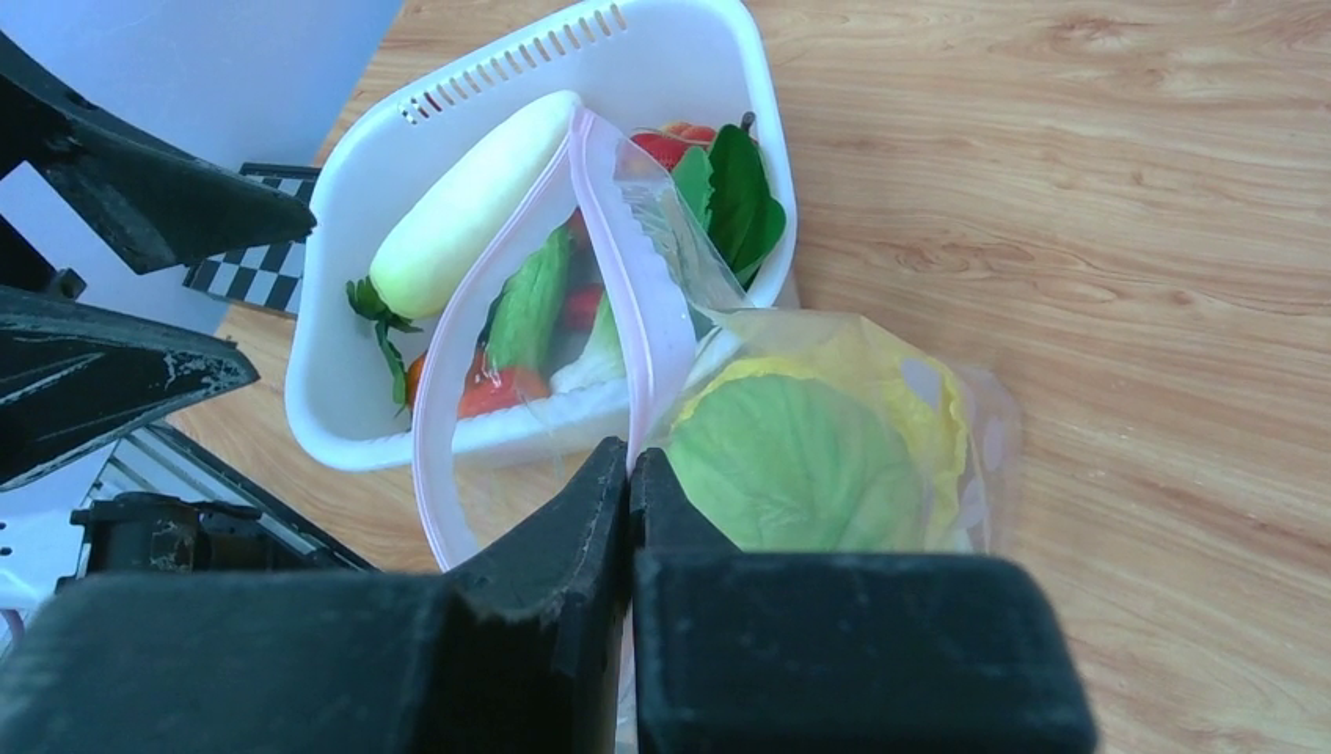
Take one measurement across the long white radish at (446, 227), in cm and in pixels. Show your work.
Real size: about 18.3 cm
Endpoints: (389, 308), (540, 98)
Size in the image = sqrt((540 - 389)^2 + (308 - 98)^2) = 259 px
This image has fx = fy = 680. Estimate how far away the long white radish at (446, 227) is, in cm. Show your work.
Distance from the camera = focal length * real size / size in the image = 680 * 18.3 / 259 = 48.0 cm
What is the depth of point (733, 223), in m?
0.319
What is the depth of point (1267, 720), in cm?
31.0
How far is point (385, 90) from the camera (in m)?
0.773
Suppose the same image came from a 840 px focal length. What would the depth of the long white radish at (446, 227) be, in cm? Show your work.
Distance from the camera = focal length * real size / size in the image = 840 * 18.3 / 259 = 59.4 cm
